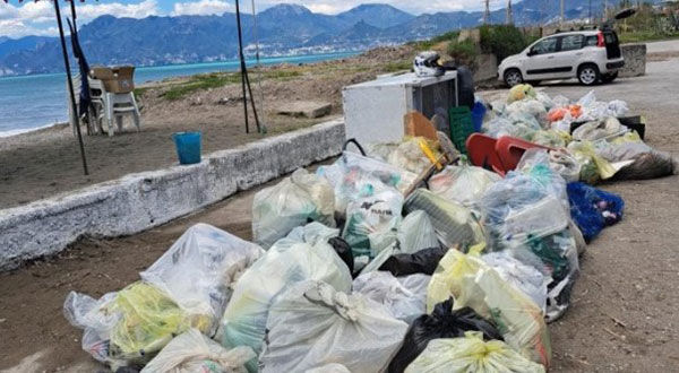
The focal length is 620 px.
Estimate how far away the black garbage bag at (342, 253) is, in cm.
354.9
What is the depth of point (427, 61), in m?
7.012
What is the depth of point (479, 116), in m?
7.555
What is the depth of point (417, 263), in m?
3.419
